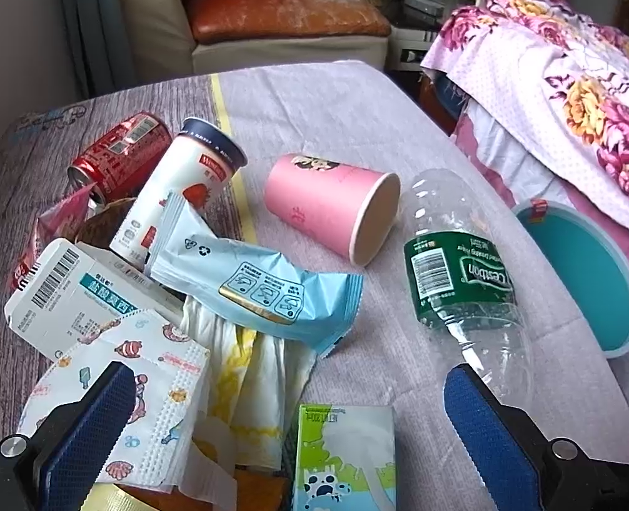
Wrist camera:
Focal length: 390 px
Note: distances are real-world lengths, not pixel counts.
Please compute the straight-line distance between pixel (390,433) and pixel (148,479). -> roughly 4.7 inches
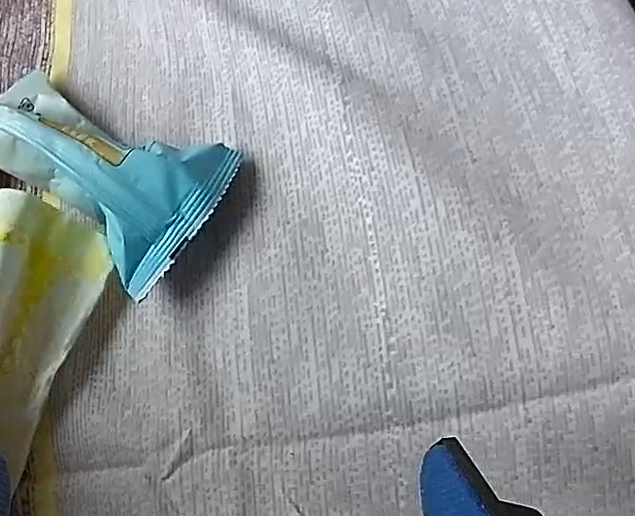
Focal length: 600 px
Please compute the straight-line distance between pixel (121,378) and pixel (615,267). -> roughly 6.9 inches
